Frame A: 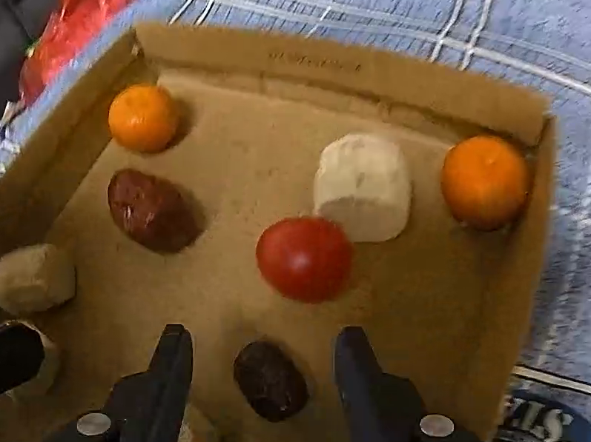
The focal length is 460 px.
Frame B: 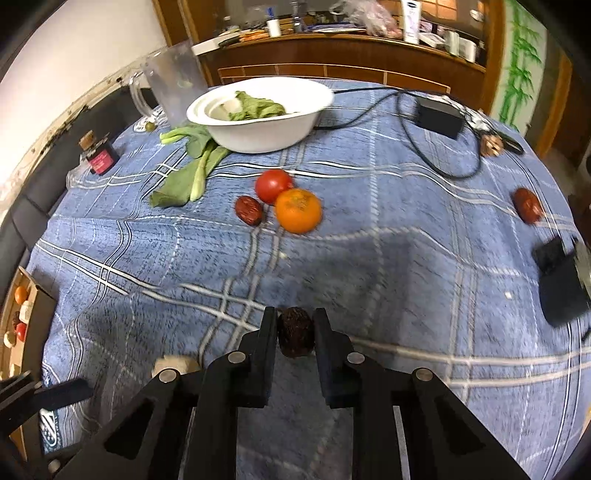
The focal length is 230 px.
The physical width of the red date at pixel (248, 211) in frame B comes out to 1.9 centimetres.
